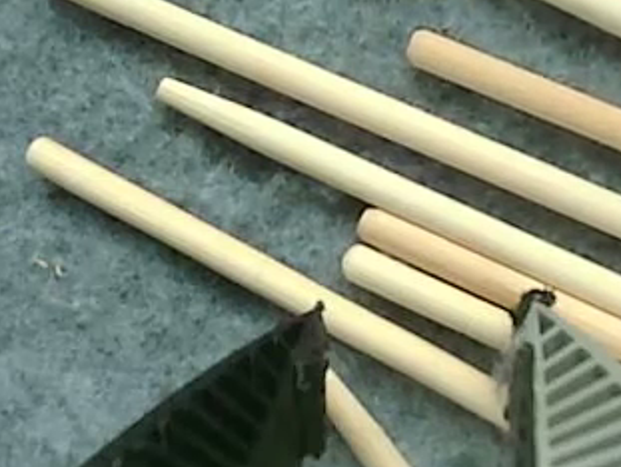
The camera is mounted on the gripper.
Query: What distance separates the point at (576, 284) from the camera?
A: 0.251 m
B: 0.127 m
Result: B: 0.127 m
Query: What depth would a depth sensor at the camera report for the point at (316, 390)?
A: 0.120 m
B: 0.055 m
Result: A: 0.120 m
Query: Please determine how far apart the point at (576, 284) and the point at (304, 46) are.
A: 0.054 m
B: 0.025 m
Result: A: 0.054 m
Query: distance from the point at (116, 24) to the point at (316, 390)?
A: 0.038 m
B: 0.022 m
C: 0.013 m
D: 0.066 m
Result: D: 0.066 m
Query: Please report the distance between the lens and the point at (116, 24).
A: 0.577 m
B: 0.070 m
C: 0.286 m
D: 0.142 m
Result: D: 0.142 m
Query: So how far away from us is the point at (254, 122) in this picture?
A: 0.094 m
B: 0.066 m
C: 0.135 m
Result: C: 0.135 m
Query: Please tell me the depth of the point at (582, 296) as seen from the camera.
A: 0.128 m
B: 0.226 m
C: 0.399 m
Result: A: 0.128 m
